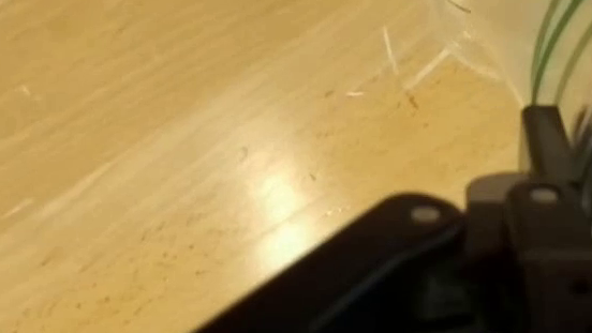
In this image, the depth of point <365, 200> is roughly 43.9 cm.
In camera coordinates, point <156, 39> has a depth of 36.9 cm.
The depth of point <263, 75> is 38.8 cm.
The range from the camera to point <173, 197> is 41.7 cm.
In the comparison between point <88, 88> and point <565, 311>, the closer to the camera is point <565, 311>.
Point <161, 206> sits 41.8 cm from the camera.
